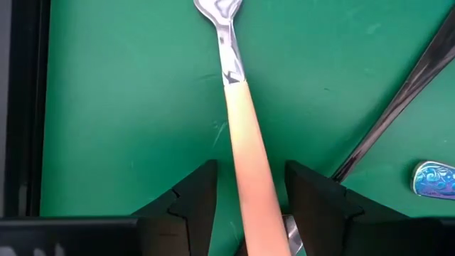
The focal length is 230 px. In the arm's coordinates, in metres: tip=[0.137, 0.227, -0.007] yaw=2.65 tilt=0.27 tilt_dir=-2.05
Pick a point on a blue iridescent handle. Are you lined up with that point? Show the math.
Blue iridescent handle: at (435, 180)
Where the gripper would land: (251, 170)
Error right in the picture ≈ 0.087 m
Error up in the picture ≈ -0.004 m
Picture right, in the arm's axes = (cos(yaw), sin(yaw)) = (cos(2.65), sin(2.65)) = (-0.882, 0.472)
Picture up, in the arm's axes = (-sin(yaw), cos(yaw)) = (-0.472, -0.882)
Move = error right × picture right + error up × picture up = 0.087 × (-0.882, 0.472) + (-0.004) × (-0.472, -0.882) = (-0.075, 0.045) m
New position = tip + move = (0.137, 0.227) + (-0.075, 0.045) = (0.062, 0.272) m
Distance to move = √((-0.075)² + 0.045²) = 0.087 m
Lined up (within 0.02 m)? 0.087 ≥ 0.02, so no
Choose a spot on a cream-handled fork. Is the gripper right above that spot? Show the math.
Cream-handled fork: at (245, 152)
Where the gripper would land: (251, 170)
Error right in the picture ≈ -0.004 m
Error up in the picture ≈ 0.012 m
Picture right, in the arm's axes = (cos(yaw), sin(yaw)) = (cos(2.65), sin(2.65)) = (-0.882, 0.472)
Picture up, in the arm's axes = (-sin(yaw), cos(yaw)) = (-0.472, -0.882)
Move = error right × picture right + error up × picture up = -0.004 × (-0.882, 0.472) + 0.012 × (-0.472, -0.882) = (-0.002, -0.012) m
New position = tip + move = (0.137, 0.227) + (-0.002, -0.012) = (0.135, 0.215) m
Distance to move = √((-0.002)² + (-0.012)²) = 0.012 m
Lined up (within 0.02 m)? 0.012 < 0.02, so yes
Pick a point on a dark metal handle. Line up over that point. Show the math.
Dark metal handle: at (402, 103)
Where the gripper would land: (251, 170)
Error right in the picture ≈ 0.069 m
Error up in the picture ≈ 0.031 m
Picture right, in the arm's axes = (cos(yaw), sin(yaw)) = (cos(2.65), sin(2.65)) = (-0.882, 0.472)
Picture up, in the arm's axes = (-sin(yaw), cos(yaw)) = (-0.472, -0.882)
Move = error right × picture right + error up × picture up = 0.069 × (-0.882, 0.472) + 0.031 × (-0.472, -0.882) = (-0.075, 0.005) m
New position = tip + move = (0.137, 0.227) + (-0.075, 0.005) = (0.062, 0.232) m
Distance to move = √((-0.075)² + 0.005²) = 0.075 m
Lined up to begin with (within 0.02 m)? 0.075 ≥ 0.02, so no
